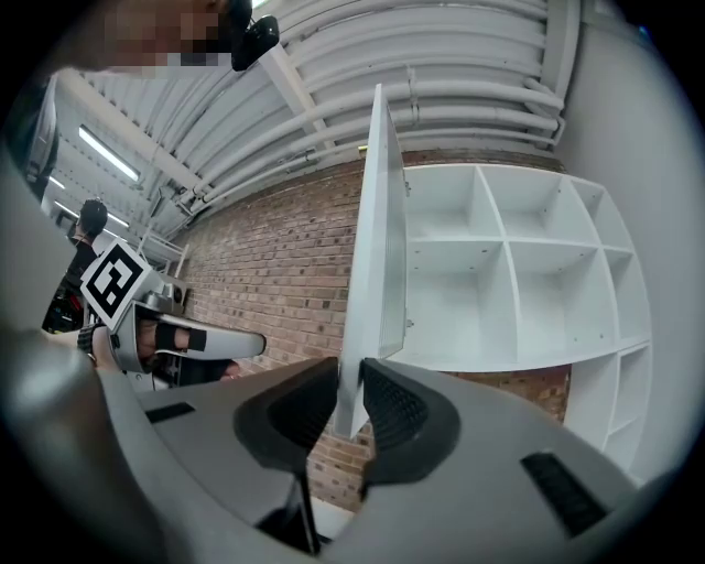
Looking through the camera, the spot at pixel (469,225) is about 59.8 cm away.
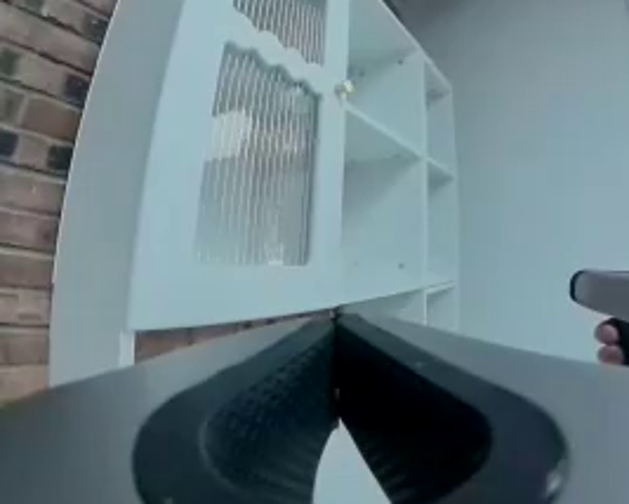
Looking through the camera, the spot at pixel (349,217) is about 95.5 cm away.
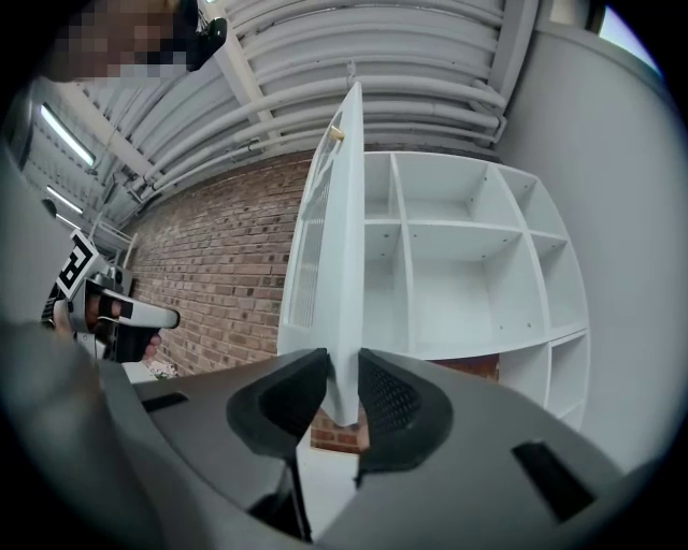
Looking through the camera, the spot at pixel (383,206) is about 69.2 cm away.
